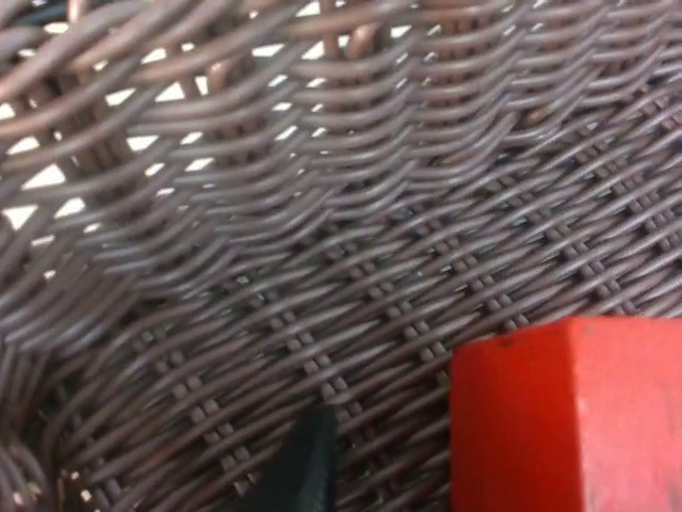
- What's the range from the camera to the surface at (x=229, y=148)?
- 0.114 m
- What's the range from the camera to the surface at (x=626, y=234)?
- 0.157 m
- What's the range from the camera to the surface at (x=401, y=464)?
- 0.136 m
